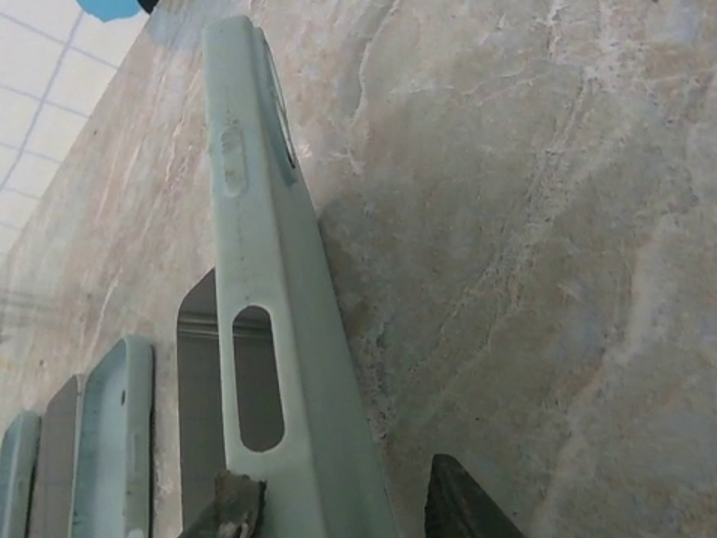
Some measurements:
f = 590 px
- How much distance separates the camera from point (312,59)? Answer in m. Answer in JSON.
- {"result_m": 0.213}
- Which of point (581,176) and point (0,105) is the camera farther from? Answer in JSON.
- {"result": "point (0,105)"}
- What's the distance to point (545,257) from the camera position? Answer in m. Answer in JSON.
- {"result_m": 0.121}
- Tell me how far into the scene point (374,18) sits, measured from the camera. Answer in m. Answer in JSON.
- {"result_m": 0.187}
